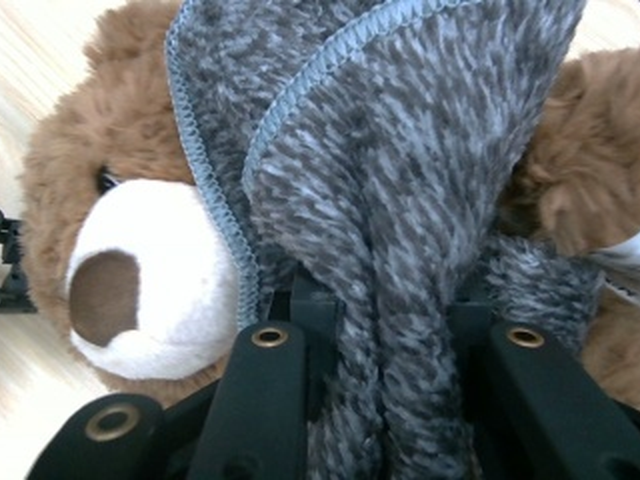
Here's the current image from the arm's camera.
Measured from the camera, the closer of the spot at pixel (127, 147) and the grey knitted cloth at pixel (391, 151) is the grey knitted cloth at pixel (391, 151).
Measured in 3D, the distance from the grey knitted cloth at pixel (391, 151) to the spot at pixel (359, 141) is 0.7 centimeters.
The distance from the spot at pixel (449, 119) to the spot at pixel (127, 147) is 10.6 centimeters.
